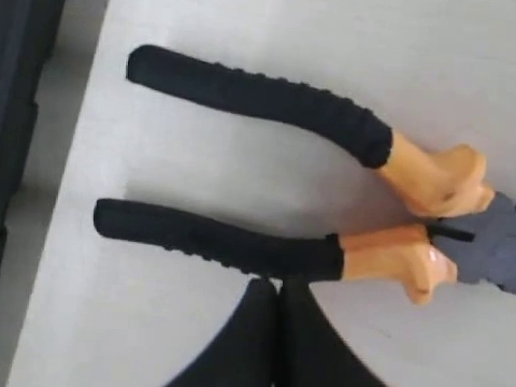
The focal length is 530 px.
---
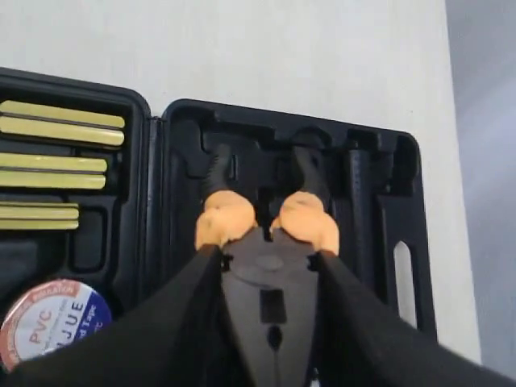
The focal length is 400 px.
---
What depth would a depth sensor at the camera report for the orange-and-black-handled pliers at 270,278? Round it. 10 centimeters
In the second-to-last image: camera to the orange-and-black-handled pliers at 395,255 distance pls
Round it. 14 centimeters
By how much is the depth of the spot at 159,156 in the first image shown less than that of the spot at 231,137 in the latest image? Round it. 12 centimeters
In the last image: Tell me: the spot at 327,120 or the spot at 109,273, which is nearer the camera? the spot at 109,273
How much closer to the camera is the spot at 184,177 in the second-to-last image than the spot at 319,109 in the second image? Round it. 17 centimeters
